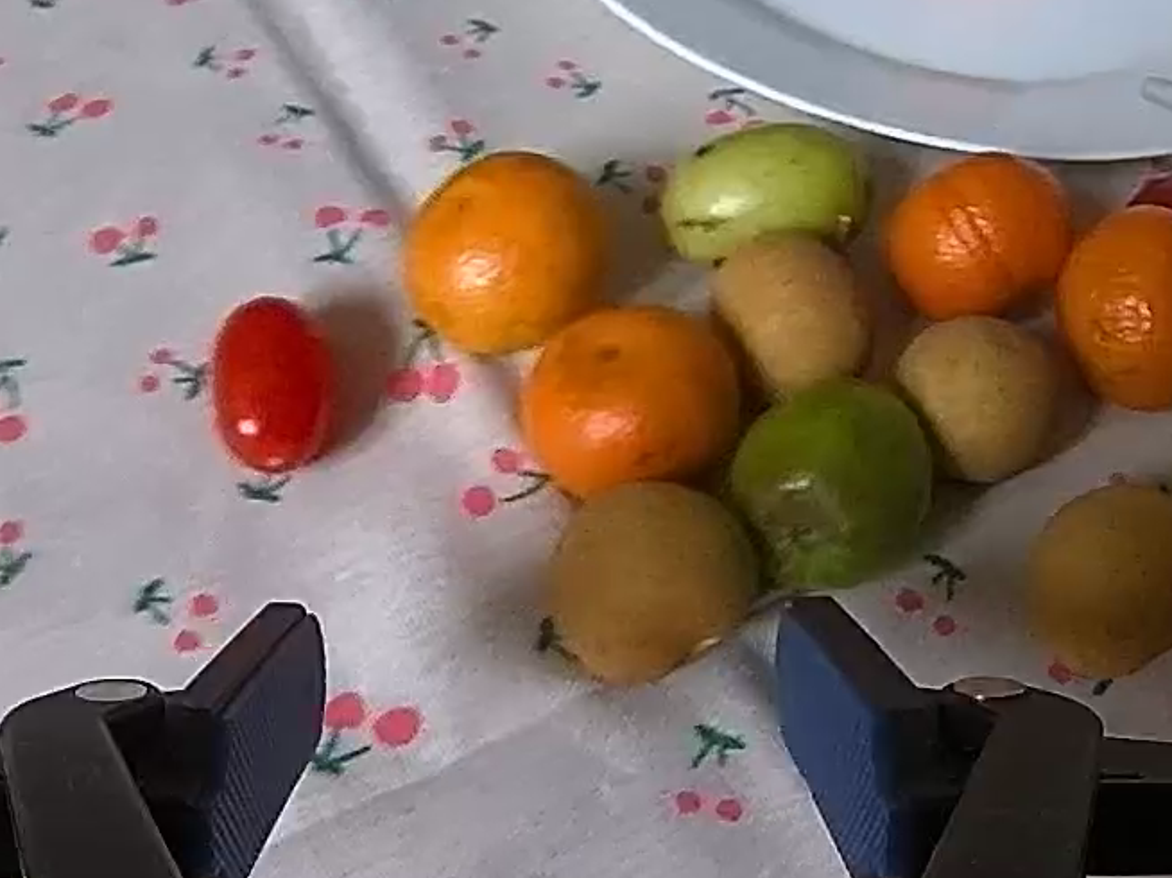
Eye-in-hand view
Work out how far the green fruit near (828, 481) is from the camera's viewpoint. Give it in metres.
0.184 m.

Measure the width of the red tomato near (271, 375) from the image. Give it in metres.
0.019 m.

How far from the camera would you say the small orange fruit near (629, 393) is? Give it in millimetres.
196 mm.

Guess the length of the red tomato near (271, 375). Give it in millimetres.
29 mm.

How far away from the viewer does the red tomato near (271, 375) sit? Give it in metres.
0.208 m.

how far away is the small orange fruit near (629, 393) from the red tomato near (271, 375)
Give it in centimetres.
5.7 cm.

